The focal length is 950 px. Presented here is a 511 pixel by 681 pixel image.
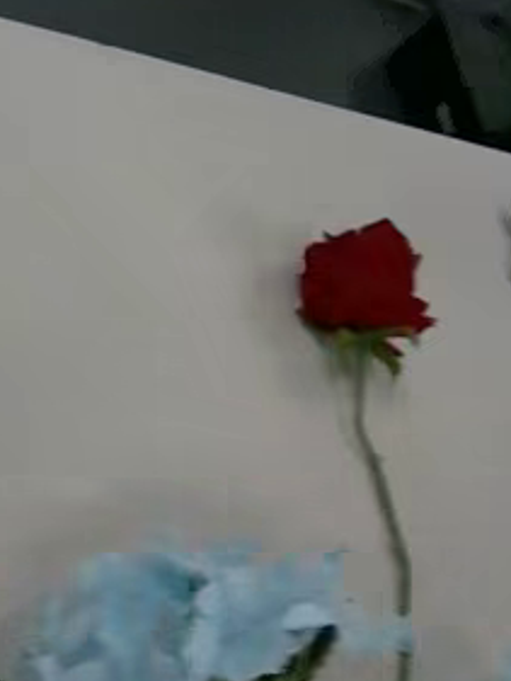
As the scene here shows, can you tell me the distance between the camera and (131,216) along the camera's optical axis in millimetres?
551

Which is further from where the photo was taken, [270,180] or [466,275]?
[466,275]

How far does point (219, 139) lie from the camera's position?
64.0 centimetres

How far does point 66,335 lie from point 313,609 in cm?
20.8

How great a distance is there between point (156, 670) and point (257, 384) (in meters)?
0.27

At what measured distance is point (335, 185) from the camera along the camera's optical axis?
708mm

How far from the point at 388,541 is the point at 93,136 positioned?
0.965 ft

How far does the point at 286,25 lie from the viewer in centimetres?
233.5

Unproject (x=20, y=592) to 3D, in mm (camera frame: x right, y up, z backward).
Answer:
(-101, -109, -395)

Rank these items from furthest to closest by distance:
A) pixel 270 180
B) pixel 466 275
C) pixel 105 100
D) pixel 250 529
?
pixel 466 275
pixel 270 180
pixel 105 100
pixel 250 529

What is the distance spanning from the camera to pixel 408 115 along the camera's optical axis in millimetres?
2497

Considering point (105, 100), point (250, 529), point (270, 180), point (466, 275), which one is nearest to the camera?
point (250, 529)

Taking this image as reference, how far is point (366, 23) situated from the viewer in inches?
102.28

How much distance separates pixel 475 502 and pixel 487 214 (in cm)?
29.5

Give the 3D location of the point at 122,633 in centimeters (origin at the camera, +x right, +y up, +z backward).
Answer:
(-4.8, -10.7, -33.5)

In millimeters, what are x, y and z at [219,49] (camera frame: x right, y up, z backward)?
(-81, 610, -2117)

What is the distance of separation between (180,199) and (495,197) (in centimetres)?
38.2

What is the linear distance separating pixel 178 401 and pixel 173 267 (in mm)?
87

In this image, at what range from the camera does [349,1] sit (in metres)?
2.59

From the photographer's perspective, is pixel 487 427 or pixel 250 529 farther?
pixel 487 427

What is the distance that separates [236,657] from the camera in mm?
318

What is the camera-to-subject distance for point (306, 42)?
7.742 feet

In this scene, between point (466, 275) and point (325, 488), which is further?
point (466, 275)
